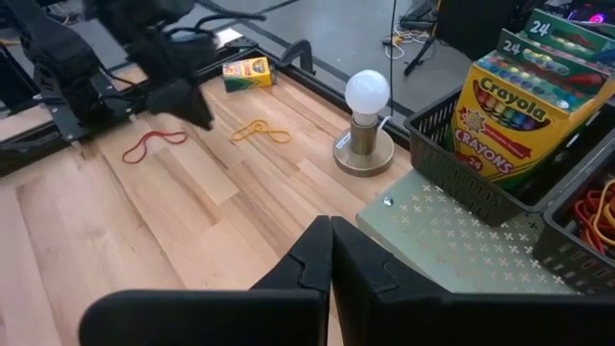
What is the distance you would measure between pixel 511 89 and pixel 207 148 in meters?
0.459

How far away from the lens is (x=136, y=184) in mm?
501

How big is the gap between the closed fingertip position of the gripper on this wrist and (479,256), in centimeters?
17.9

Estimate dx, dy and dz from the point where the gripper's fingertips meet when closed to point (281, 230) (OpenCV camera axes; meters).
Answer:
(-0.043, 0.058, 0.322)

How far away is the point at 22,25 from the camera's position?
0.460 m

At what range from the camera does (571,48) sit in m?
0.222

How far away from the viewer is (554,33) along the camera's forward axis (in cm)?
23.0

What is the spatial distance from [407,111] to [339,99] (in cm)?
141.2

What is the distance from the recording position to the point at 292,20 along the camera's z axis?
2.823 m

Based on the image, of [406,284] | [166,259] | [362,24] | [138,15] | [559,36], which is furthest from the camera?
[362,24]

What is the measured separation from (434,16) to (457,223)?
273.3 centimetres

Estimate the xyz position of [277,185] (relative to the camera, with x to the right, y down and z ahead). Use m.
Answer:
(-0.043, 0.016, 0.484)

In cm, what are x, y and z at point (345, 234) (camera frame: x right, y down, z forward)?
(1.1, 1.7, 8.7)

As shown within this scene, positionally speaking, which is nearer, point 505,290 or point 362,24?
point 505,290

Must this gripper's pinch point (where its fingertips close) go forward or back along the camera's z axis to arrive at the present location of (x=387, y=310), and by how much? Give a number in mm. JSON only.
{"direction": "back", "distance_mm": 57}

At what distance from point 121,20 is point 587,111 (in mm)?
466

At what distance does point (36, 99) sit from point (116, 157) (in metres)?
0.275

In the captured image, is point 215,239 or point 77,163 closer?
point 215,239

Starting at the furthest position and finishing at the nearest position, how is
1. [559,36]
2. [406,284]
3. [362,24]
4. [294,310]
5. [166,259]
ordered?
[362,24]
[166,259]
[559,36]
[406,284]
[294,310]

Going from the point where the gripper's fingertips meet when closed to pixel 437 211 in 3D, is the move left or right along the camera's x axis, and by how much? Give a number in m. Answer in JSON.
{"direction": "right", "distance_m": 0.101}

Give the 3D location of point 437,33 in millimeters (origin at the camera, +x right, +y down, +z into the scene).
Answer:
(1003, -1068, 2326)

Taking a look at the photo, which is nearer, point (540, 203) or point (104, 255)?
point (540, 203)

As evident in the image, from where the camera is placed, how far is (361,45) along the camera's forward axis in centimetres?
244.7

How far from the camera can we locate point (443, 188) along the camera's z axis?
0.268 meters

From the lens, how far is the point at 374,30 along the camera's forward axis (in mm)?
2601

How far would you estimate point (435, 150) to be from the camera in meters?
0.241

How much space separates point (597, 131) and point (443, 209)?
156mm
